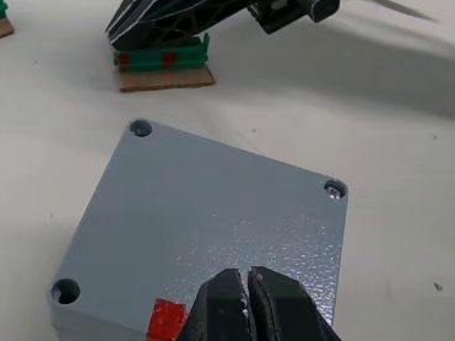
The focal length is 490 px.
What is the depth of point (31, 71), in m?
0.247
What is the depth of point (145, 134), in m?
0.162
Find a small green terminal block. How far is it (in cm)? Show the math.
Position in the image: (191, 54)
Opposite edges: (117, 67), (208, 49)
Span in pixels = √((208 - 117)² + (67 - 49)²) = 93 px
True span ≈ 4.6 cm
Distance from the camera = focal length × true span / span in pixels = 490 × 4.6 / 93 = 24.2 cm
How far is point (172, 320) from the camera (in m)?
0.127
